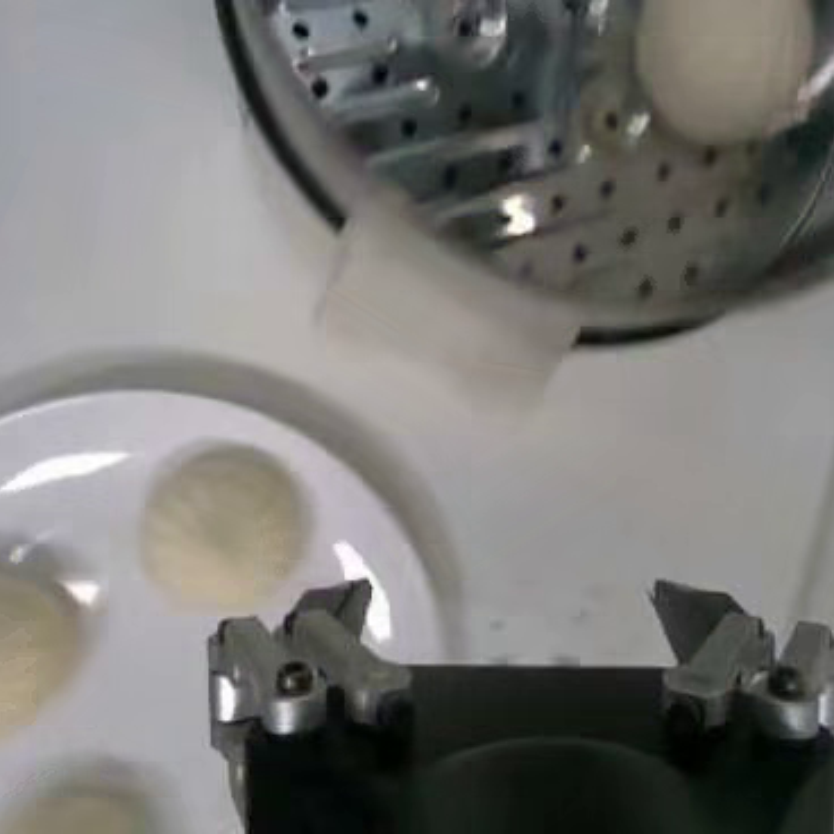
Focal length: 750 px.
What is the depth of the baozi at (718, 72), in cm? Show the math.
Real size ≈ 6.9 cm
Opposite edges: (637, 72), (805, 72)
Apparent size = 805 - 637 = 168 px
Depth = focal length * real size / apparent size = 750 * 6.9 / 168 = 30.8 cm
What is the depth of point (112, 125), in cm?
40.5
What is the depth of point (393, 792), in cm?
12.8
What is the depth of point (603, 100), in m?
0.324
